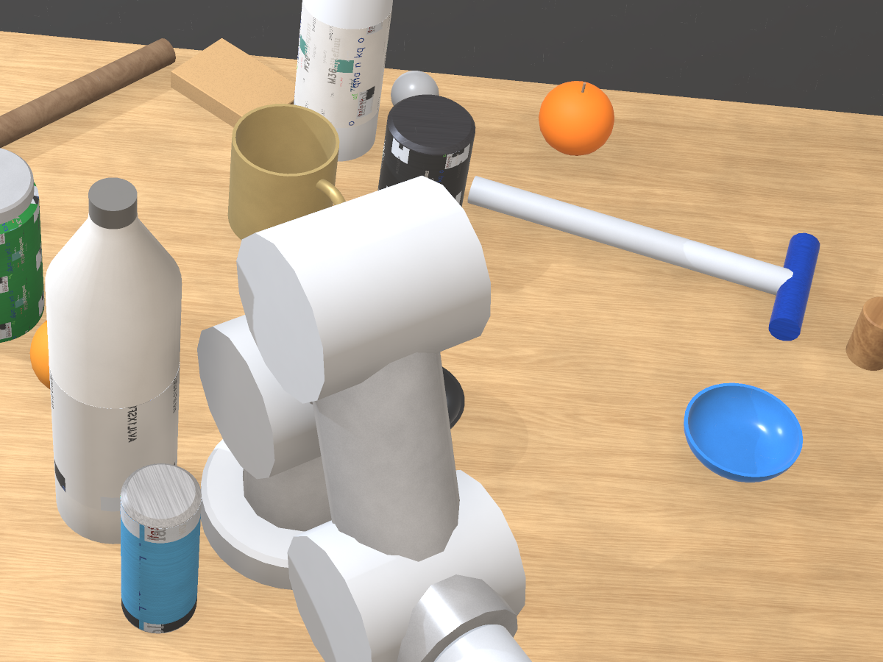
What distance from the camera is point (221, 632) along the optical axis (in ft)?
4.302

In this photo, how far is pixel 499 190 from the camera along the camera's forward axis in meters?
1.616

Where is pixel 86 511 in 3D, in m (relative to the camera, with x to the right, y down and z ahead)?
(-0.254, 0.129, 1.326)

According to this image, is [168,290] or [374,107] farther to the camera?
[374,107]

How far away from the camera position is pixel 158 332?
47.27 inches

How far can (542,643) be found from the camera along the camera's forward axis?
1338mm

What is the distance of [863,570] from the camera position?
1418 mm

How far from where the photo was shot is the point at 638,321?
61.66 inches

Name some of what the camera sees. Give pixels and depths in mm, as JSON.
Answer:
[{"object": "hammer", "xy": [670, 248], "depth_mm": 1599}, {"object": "bottle", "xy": [111, 359], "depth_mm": 1199}]

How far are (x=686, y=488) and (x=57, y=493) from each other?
482 mm

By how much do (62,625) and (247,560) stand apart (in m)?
0.137

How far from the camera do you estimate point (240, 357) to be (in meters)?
1.206

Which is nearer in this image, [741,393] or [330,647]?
[330,647]

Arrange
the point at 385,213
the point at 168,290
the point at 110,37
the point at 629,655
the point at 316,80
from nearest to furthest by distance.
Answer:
the point at 385,213 < the point at 168,290 < the point at 629,655 < the point at 316,80 < the point at 110,37

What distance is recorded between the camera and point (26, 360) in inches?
57.30

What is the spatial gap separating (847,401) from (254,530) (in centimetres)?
51.9

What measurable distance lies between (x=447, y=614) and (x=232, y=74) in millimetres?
688

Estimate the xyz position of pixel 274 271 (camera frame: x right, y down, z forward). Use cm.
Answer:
(-10.0, -3.5, 110.8)
